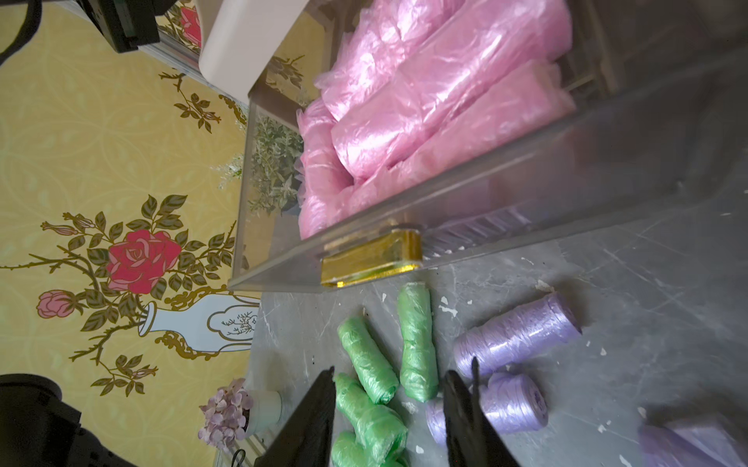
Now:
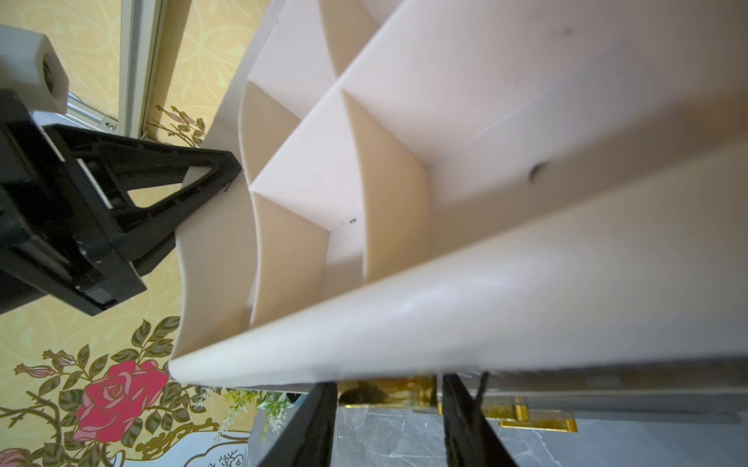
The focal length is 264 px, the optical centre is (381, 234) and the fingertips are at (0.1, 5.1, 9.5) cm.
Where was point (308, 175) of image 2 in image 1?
out of view
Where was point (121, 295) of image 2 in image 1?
[141, 29]
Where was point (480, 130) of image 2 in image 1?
out of view
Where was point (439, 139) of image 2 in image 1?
out of view
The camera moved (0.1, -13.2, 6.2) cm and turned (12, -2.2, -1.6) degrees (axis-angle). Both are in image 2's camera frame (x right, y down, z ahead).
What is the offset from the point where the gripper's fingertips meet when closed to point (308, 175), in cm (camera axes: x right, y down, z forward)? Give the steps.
In image 1: out of view, so can't triangulate
Estimated depth ≈ 9.6 cm
Right of the camera = (x − centre x) × depth / focal length = (308 − 381) × 9.6 / 264 = -2.7 cm
Down from the camera = (y − centre y) × depth / focal length = (175 − 234) × 9.6 / 264 = -2.1 cm
From the fingertips = (right, down, depth) − fingertips = (-2.7, -2.1, 9.6) − (0.1, 5.1, 9.5) = (-2.8, -7.2, 0.1) cm
Between the fingers? no
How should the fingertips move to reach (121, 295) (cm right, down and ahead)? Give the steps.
In image 1: (141, 29)
Lens distortion: small, but non-square pixels can throw off triangulation
Estimated depth ≈ 15.5 cm
Right of the camera ≈ -15.4 cm
Down from the camera ≈ 3.4 cm
From the fingertips = (right, down, depth) − fingertips = (-15.4, 3.4, 15.5) − (0.1, 5.1, 9.5) = (-15.5, -1.7, 6.0) cm
Between the fingers? no
